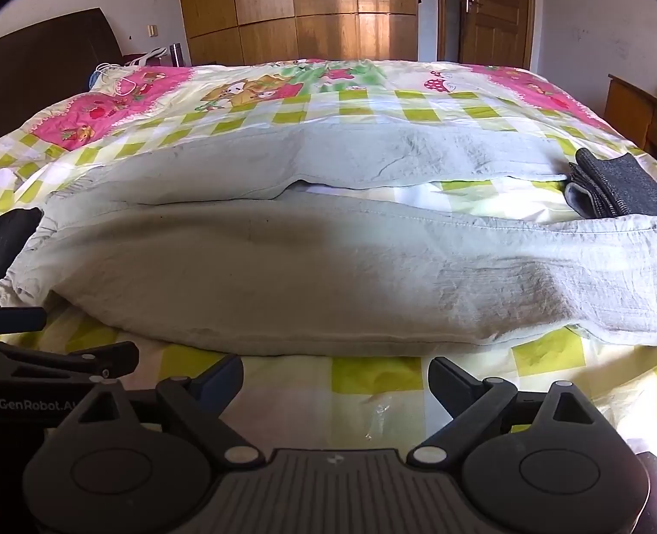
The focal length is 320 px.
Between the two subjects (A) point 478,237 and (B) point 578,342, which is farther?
(A) point 478,237

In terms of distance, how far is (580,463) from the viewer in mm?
40

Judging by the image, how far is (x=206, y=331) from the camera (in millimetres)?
191

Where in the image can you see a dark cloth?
(10, 240)

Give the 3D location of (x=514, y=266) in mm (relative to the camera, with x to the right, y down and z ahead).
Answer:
(147, -2, 224)

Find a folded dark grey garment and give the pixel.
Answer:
(619, 185)

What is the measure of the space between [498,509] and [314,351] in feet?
0.484

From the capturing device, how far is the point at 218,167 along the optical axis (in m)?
0.361

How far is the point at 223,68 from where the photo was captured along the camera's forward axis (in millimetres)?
1077

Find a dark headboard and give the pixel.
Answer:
[44,51]

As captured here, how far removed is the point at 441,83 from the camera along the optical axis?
2.123ft

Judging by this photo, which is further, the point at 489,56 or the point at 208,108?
the point at 489,56

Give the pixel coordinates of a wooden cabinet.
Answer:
(633, 110)

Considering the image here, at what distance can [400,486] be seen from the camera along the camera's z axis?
4.6 cm

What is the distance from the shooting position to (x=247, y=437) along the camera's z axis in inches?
5.69

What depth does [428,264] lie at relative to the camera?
24.3 centimetres

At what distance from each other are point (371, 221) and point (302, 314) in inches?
4.29

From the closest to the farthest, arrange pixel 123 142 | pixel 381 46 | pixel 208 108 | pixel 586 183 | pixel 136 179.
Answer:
1. pixel 586 183
2. pixel 136 179
3. pixel 123 142
4. pixel 208 108
5. pixel 381 46

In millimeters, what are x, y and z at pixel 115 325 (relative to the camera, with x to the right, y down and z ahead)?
(-159, 41, 198)

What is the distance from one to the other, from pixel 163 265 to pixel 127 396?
0.196m
